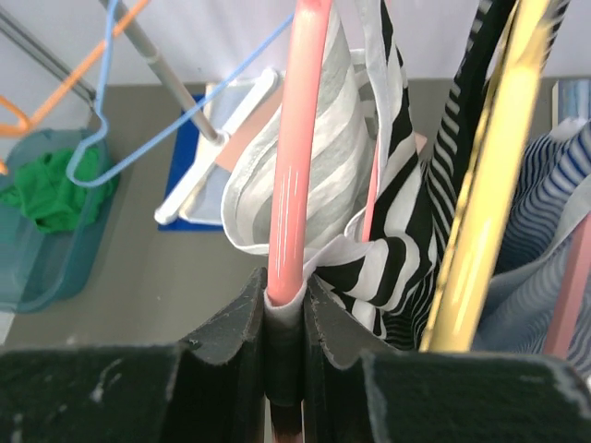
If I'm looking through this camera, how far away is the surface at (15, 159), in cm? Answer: ~74.9 cm.
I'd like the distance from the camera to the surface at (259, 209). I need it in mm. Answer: ~211 mm.
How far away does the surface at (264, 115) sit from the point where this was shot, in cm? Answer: ~69.2 cm.
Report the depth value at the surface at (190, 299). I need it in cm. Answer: ~64.1 cm.
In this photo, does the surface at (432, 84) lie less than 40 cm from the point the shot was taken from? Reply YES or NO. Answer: NO.
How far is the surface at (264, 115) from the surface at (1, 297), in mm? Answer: ~622 mm.
